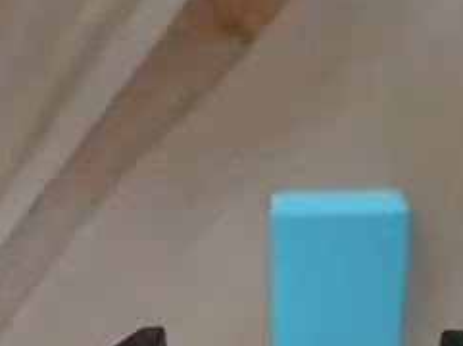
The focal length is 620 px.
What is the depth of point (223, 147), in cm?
14.1
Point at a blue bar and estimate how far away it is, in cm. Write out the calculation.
Pixel: (337, 310)
Opposite edges: (269, 316), (402, 316)
Span in pixels = 402 − 269 = 133 px
True span ≈ 3.1 cm
Distance from the camera = focal length × true span / span in pixels = 620 × 3.1 / 133 = 14.5 cm
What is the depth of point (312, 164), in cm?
14.3
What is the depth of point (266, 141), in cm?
14.1
